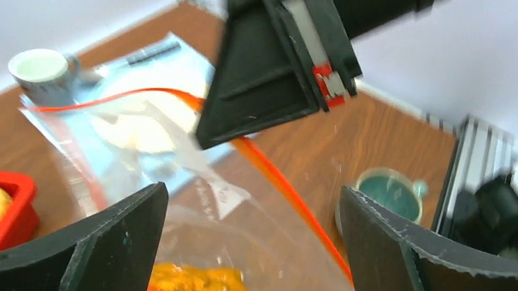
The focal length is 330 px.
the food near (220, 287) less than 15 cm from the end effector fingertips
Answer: no
